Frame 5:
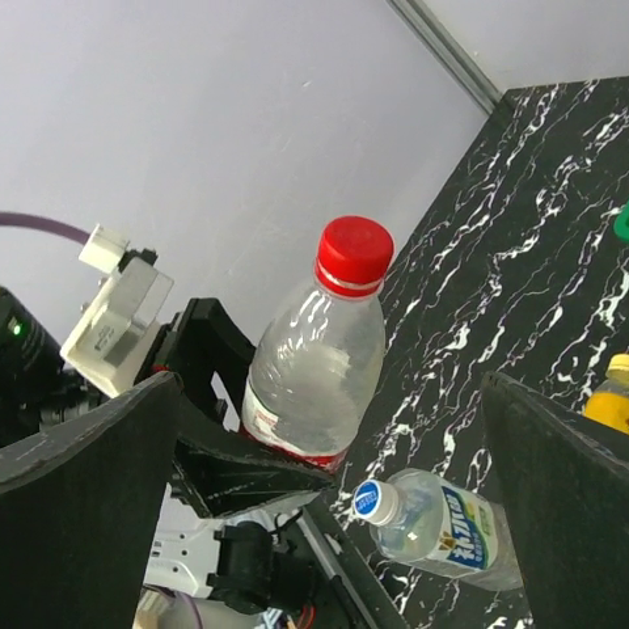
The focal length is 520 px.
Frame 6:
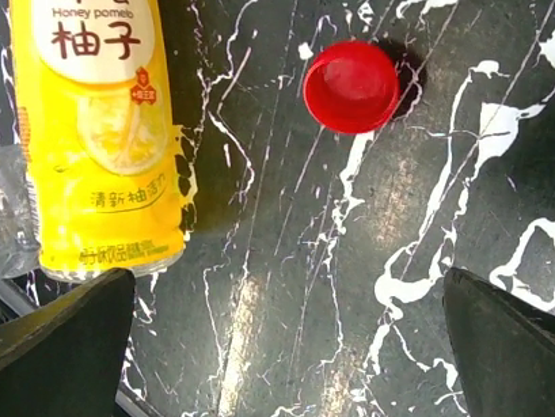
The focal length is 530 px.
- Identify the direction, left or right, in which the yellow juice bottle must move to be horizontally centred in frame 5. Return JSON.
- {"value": "left"}
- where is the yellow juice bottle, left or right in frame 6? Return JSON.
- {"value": "left"}
